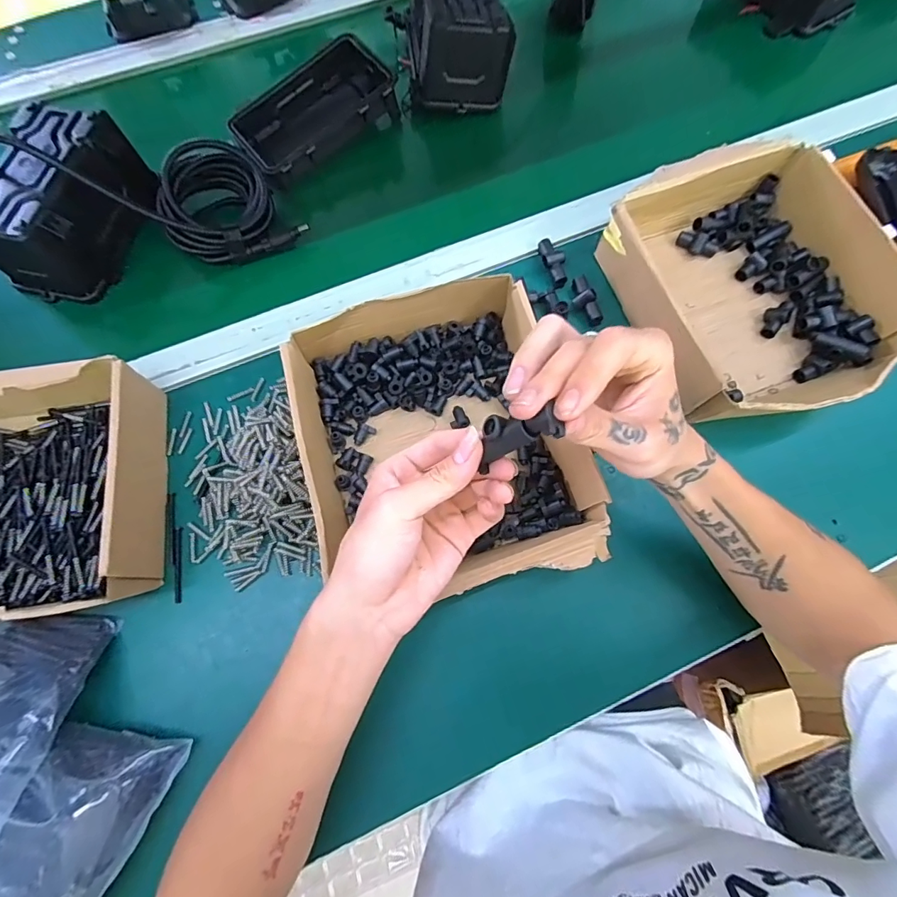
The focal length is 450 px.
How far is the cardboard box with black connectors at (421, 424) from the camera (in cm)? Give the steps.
Edges: (410, 293), (473, 589)
Actual size: about 24.8 cm
Size in the image = sqrt((473 - 410)^2 + (589 - 293)^2) = 303 px
Depth = focal length * actual size / size in the image = 450 * 24.8 / 303 = 36.8 cm
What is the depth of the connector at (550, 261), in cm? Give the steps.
Edges: (542, 240), (563, 286)
Actual size: about 5.2 cm
Size in the image = sqrt((563 - 542)^2 + (286 - 240)^2) = 51 px
Depth = focal length * actual size / size in the image = 450 * 5.2 / 51 = 45.9 cm
